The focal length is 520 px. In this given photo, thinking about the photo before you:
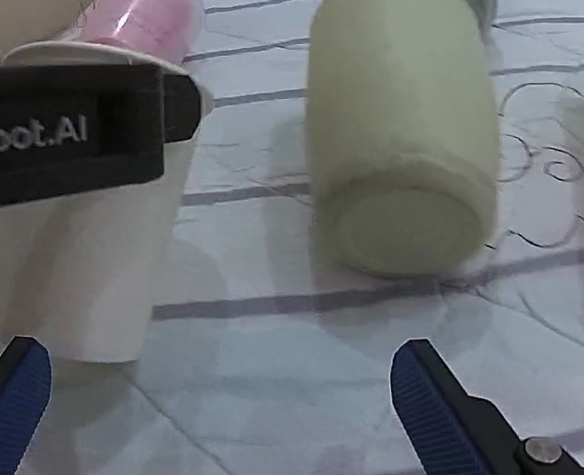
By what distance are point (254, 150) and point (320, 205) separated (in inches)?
3.21

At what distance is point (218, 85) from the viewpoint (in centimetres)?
27.7

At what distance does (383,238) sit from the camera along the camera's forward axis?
165 millimetres

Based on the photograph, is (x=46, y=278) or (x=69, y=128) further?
(x=46, y=278)

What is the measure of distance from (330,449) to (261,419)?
0.075ft

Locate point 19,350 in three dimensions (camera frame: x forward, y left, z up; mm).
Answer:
(99, 57, -25)

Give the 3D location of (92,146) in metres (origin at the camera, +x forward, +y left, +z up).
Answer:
(0.074, 0.030, 0.014)

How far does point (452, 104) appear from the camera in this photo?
0.501ft

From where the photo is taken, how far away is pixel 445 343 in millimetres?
162

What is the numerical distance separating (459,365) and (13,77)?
144mm

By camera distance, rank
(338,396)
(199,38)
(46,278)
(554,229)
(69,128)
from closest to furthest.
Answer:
(69,128), (46,278), (338,396), (554,229), (199,38)

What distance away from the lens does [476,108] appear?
0.16m

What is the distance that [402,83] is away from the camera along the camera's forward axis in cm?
15.7

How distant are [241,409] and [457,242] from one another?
8.5 centimetres

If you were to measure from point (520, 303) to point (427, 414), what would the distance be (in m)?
0.09

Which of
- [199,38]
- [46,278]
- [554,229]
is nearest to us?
[46,278]

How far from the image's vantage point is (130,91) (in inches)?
2.97

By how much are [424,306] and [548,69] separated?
17.4 cm

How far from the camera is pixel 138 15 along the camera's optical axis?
0.824 feet

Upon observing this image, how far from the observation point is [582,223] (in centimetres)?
18.5

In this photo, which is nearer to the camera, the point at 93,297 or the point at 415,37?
the point at 93,297

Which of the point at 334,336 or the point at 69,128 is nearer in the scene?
the point at 69,128

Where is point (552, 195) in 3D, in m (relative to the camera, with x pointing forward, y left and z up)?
(0.197, -0.108, 0.016)
